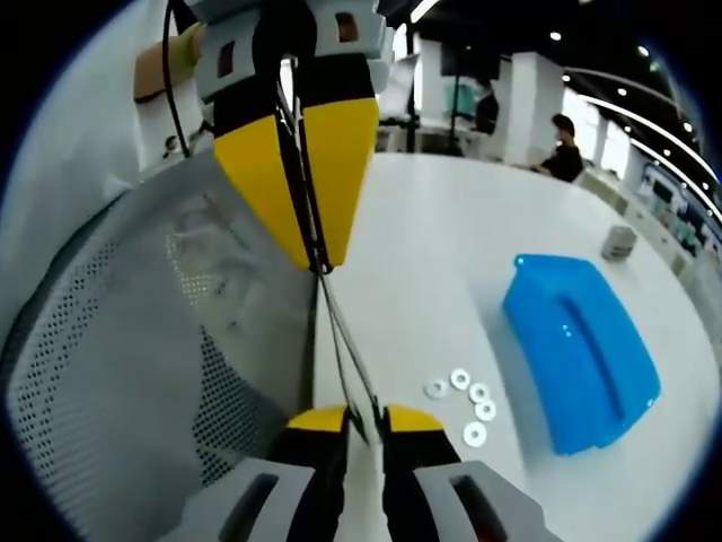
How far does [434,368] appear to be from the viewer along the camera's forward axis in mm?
163

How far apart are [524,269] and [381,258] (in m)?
0.147

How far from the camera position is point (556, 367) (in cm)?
11.9

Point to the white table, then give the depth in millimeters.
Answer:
(452, 260), 255 millimeters

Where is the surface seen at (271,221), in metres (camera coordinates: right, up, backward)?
(-0.025, 0.018, -0.059)

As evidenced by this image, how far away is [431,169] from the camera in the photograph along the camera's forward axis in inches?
20.47

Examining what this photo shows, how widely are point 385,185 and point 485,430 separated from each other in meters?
0.418

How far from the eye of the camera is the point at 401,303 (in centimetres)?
21.0

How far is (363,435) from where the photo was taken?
0.127m

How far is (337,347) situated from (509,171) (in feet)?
2.578

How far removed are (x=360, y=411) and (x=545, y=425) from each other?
141mm

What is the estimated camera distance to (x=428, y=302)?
0.691ft

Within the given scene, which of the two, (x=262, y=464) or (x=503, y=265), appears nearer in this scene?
(x=262, y=464)

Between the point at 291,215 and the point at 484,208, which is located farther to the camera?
the point at 484,208

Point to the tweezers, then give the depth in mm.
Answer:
(342,339), 183 mm

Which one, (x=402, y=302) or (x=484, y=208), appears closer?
(x=402, y=302)

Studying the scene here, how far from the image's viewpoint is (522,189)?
18.78 inches

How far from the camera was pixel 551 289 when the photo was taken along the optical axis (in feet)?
0.641

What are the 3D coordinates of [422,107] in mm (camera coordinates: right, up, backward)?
(969, 3024, -3065)
